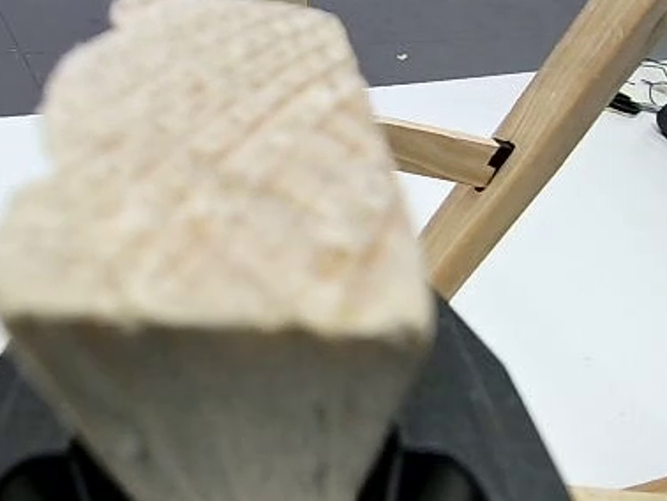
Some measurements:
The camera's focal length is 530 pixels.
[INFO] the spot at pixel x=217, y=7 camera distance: 5.7cm
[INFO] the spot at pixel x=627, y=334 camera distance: 43.4cm
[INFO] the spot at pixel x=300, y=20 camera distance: 6.0cm
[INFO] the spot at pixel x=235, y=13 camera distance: 5.8cm
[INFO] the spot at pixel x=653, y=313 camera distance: 46.6cm
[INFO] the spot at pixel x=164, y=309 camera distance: 3.9cm
